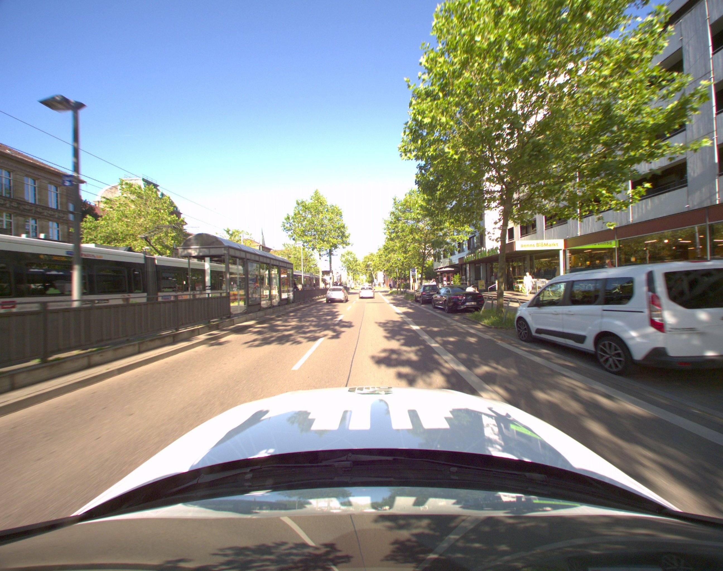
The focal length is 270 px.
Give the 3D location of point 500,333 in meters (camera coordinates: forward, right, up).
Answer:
(8.32, 4.11, -1.50)

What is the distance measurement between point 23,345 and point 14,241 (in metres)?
8.86

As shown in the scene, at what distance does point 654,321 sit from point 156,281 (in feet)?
63.9

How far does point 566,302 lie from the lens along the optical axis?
5.64m

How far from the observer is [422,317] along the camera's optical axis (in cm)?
1271

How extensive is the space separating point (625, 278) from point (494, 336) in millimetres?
3992

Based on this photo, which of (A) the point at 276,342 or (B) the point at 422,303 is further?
(B) the point at 422,303

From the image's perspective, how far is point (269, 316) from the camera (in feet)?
41.1

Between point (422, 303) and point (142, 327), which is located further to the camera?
point (422, 303)

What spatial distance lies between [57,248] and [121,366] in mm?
9700

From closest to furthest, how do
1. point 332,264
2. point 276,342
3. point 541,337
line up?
1. point 541,337
2. point 276,342
3. point 332,264

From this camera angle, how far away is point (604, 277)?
15.6 feet

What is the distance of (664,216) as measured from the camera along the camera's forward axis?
14.5 metres

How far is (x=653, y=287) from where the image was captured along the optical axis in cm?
402

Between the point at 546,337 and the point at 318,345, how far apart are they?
5465 mm

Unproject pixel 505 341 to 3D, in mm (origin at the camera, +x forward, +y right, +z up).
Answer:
(7220, 3703, -1527)

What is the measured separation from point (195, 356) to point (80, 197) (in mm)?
3606

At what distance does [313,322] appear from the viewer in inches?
447

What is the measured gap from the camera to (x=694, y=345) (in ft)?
12.6

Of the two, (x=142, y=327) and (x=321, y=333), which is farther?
(x=321, y=333)

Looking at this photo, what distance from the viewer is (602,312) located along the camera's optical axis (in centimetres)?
475

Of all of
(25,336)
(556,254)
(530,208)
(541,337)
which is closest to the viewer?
(25,336)

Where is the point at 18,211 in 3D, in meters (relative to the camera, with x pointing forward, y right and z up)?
(29.57, -37.99, 7.84)
